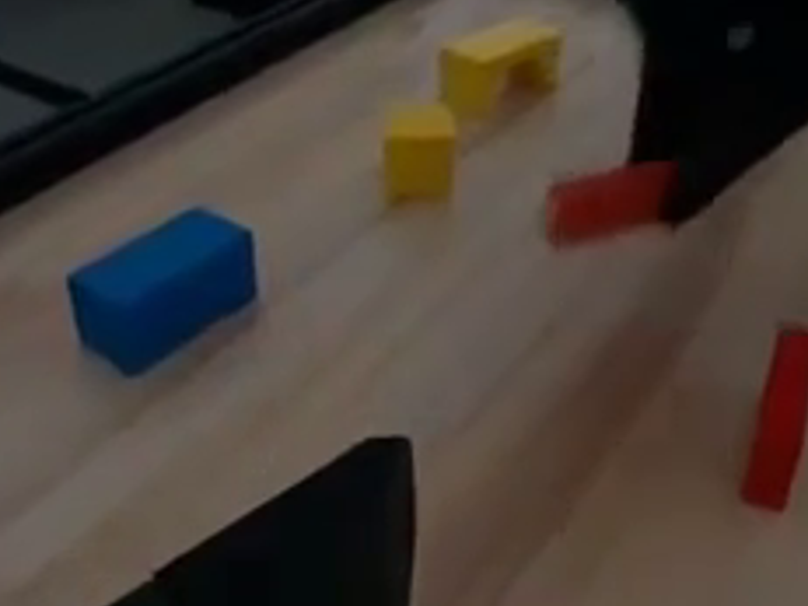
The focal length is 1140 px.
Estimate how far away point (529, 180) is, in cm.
52.2
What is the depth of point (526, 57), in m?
0.583
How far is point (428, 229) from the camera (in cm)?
48.3
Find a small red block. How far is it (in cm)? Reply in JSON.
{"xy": [781, 422], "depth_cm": 36.2}
